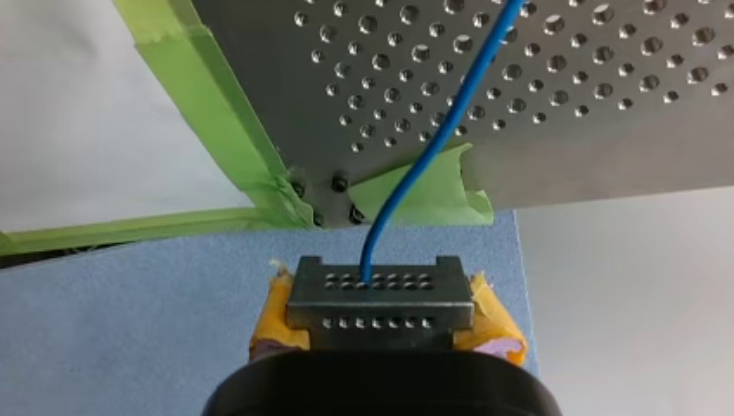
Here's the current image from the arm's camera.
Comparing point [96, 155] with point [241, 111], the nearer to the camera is point [241, 111].
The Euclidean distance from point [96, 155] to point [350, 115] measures 17.9 centimeters.
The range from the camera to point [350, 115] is 28.9 centimeters.
